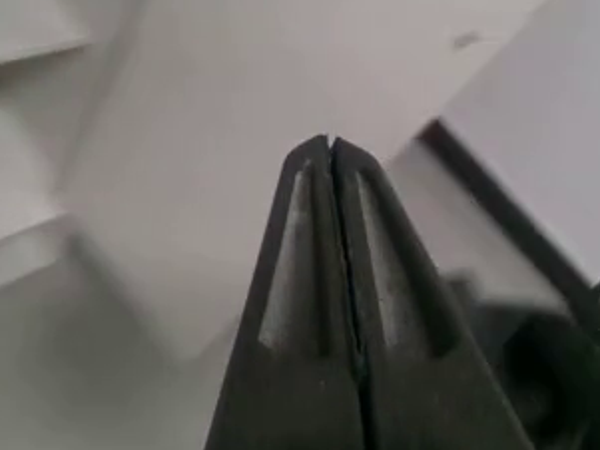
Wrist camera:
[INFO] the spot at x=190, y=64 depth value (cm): 42
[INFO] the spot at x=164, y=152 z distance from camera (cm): 47
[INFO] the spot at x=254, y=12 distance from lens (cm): 38
